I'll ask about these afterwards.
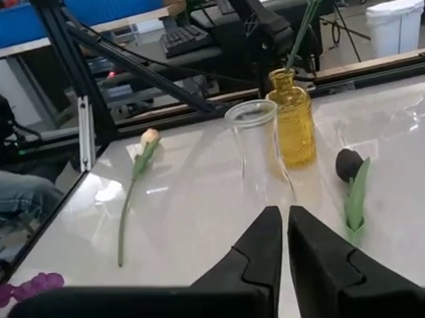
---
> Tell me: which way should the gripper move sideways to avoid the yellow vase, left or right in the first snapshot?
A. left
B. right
A
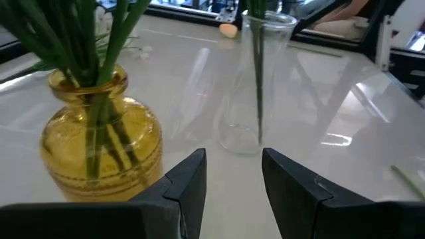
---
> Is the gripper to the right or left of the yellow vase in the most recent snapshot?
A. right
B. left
A
